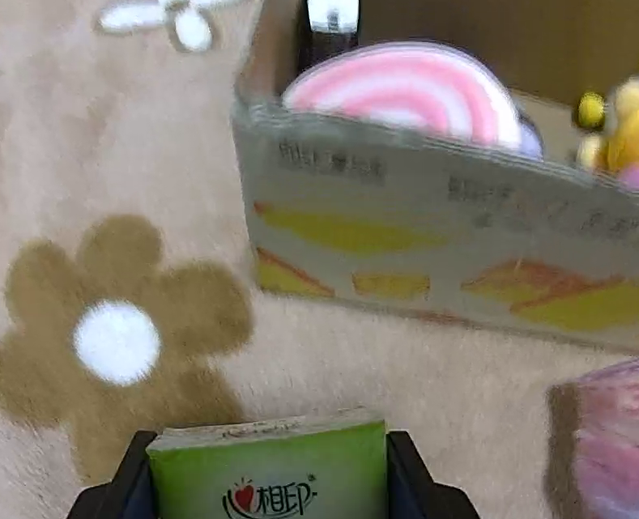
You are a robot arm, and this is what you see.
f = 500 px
Where in the image do you see a pink-and-white striped plush, and how far from the camera (in cm)?
(402, 99), 13.2 centimetres
Find the open cardboard box. Give the pixel, then the depth in cm.
(523, 265), 14.3 centimetres
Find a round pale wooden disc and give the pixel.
I don't see the round pale wooden disc anywhere in the frame.
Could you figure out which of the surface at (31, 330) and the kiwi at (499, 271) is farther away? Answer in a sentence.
I can't see the kiwi here.
